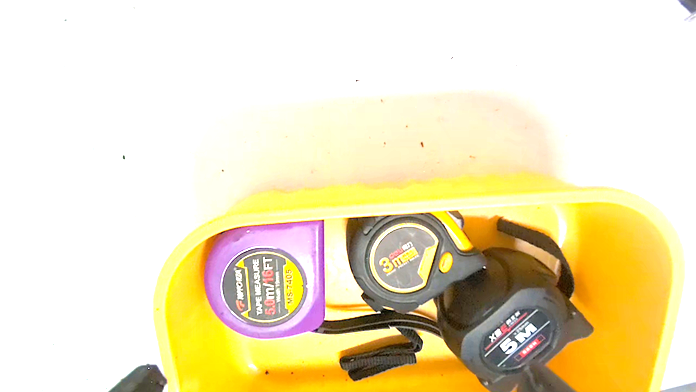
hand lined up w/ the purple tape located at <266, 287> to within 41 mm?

No.

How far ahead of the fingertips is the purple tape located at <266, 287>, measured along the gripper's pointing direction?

The forward distance from the fingertips along the tool axis to the purple tape located at <266, 287> is 87 mm.

